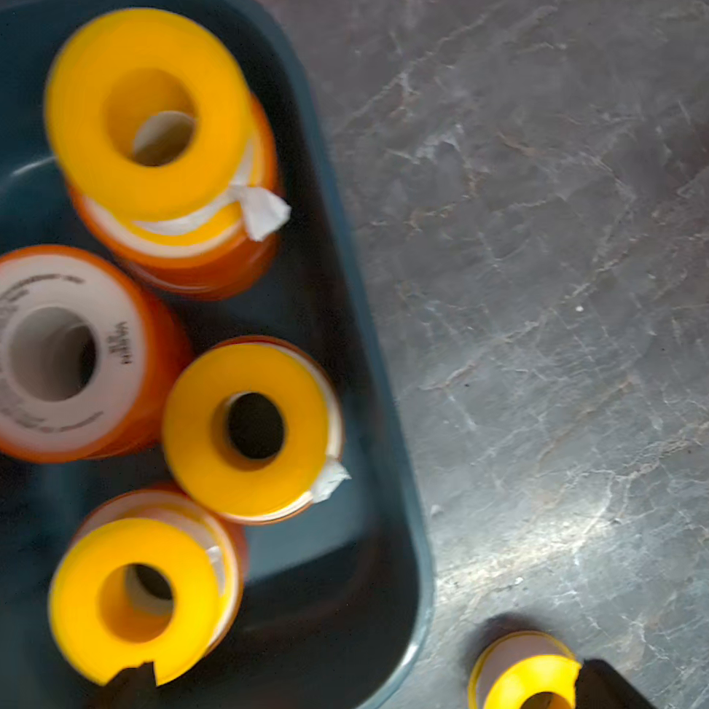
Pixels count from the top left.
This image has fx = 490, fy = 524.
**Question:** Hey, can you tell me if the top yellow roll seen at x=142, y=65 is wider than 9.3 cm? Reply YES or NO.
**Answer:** NO

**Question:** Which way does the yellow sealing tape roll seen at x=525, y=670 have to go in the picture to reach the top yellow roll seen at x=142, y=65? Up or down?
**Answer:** up

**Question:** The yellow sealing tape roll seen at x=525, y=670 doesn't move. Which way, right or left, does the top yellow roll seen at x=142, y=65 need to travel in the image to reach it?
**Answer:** right

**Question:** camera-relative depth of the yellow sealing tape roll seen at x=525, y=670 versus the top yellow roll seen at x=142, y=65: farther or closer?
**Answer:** farther

